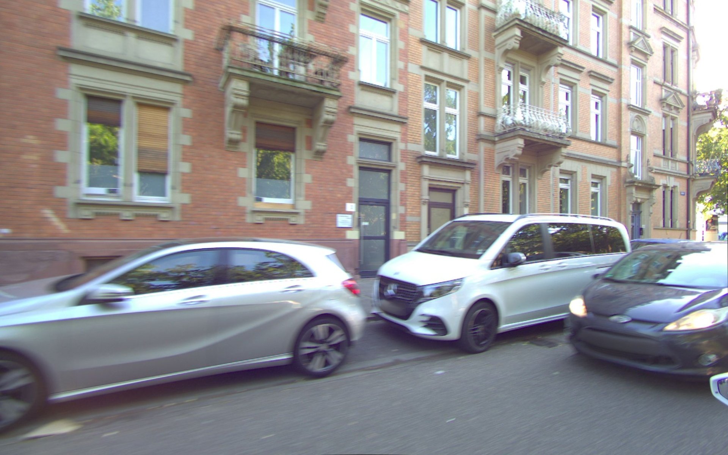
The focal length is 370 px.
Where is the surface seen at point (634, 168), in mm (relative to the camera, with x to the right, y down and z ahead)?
(13371, -2990, 18676)

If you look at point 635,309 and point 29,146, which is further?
point 29,146

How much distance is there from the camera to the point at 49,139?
23.9ft

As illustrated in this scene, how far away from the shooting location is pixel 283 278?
3.91 metres

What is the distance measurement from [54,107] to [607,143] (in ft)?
65.4

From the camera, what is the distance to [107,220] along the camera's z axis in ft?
25.4

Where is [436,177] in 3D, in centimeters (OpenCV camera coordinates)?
(227, -164, 1211)

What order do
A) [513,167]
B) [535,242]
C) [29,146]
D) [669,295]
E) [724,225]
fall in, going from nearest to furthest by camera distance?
[669,295], [535,242], [29,146], [513,167], [724,225]

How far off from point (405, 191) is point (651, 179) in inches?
617

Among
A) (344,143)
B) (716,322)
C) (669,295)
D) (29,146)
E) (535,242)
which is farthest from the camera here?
(344,143)

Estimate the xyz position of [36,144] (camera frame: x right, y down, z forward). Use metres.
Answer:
(-6.36, -1.59, 7.20)

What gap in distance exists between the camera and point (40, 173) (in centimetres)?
720

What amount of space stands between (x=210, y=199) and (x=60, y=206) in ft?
9.07

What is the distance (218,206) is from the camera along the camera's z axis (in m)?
8.82

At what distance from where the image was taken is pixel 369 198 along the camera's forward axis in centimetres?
1108

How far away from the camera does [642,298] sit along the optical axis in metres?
4.22

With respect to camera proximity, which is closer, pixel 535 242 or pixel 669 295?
pixel 669 295

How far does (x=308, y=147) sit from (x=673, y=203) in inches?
840

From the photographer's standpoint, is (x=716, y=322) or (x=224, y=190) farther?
(x=224, y=190)

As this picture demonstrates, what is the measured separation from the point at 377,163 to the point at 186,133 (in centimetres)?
515

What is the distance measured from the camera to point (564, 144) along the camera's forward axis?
45.3 feet

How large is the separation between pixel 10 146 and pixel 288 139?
5.52m

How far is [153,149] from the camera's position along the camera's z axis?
8.33m
